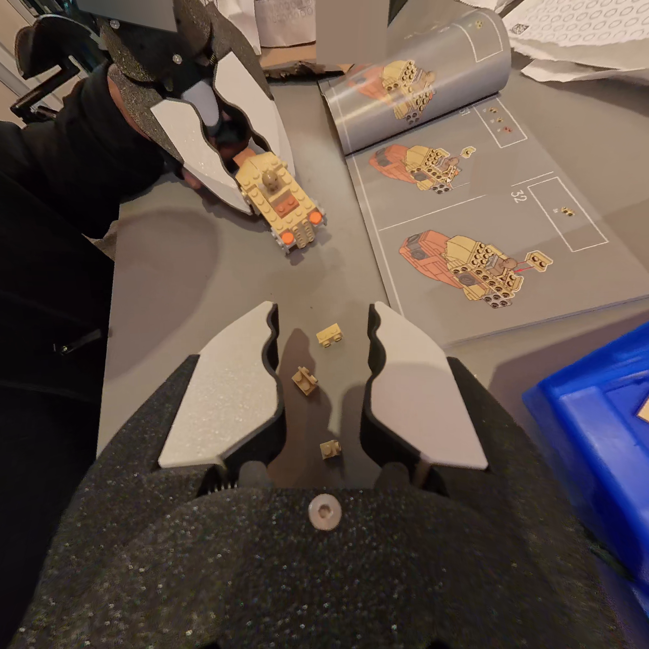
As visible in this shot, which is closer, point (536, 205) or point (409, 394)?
point (409, 394)

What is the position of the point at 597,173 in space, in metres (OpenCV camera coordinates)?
(0.169, -0.093, 0.169)

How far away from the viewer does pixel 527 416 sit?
0.134 meters

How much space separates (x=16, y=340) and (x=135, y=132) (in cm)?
21.5

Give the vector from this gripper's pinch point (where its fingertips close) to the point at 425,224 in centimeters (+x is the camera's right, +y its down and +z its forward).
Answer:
(7.0, -6.0, 4.5)

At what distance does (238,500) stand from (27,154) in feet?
1.430

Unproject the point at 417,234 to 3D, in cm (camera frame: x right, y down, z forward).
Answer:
(6.5, -6.2, 18.8)

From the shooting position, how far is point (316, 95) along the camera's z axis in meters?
0.296

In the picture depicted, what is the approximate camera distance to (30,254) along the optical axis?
0.244 meters

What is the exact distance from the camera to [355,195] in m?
0.224

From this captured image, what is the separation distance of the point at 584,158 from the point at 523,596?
242mm

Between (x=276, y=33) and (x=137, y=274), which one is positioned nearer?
(x=137, y=274)

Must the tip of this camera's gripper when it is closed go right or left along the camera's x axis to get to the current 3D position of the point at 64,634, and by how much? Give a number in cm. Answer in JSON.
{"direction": "left", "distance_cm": 3.5}

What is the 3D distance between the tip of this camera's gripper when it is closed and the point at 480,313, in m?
0.090

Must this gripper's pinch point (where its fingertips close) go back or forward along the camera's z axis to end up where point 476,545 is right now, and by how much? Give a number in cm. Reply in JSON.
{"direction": "back", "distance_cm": 9.8}

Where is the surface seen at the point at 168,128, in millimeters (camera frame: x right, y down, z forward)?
(-111, -140, 194)

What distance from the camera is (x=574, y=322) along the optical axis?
14.2 cm

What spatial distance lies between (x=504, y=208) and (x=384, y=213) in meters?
0.077

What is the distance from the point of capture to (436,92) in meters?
0.201

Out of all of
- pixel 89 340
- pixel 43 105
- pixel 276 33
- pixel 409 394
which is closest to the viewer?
pixel 409 394

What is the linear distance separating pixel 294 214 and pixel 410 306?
0.099m

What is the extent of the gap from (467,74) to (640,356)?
0.734 ft

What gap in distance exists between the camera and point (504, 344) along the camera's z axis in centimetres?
14.9

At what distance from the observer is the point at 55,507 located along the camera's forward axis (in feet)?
0.630

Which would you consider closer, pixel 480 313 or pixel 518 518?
pixel 518 518

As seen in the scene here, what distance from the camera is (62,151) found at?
285 mm

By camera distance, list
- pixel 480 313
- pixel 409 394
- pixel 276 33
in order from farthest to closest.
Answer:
pixel 276 33
pixel 480 313
pixel 409 394
